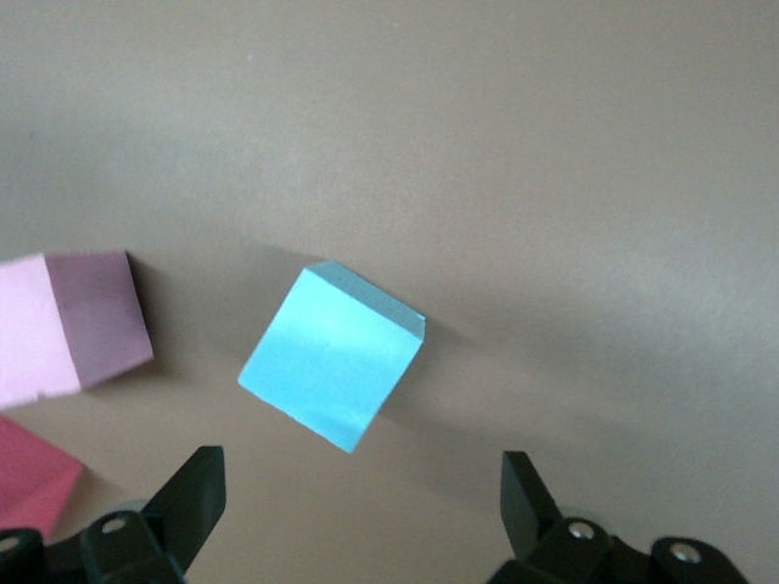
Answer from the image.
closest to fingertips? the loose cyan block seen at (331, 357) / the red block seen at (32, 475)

The loose cyan block.

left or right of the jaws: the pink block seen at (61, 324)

Left.

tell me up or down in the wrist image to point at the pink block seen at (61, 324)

Up.

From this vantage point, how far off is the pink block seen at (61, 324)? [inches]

8.3 in.

